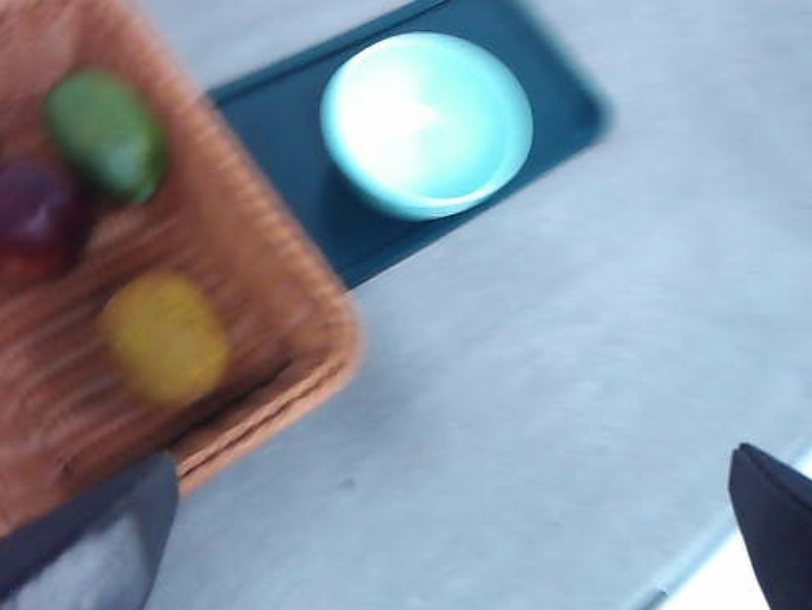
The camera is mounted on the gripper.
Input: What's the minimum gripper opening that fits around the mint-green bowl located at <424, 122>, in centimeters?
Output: about 12.1 centimeters
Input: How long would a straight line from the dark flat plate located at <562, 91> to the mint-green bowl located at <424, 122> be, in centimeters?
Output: about 11.7 centimeters
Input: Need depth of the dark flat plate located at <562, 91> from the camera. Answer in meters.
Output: about 0.557 meters
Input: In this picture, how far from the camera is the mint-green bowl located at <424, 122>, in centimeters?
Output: about 50.8 centimeters
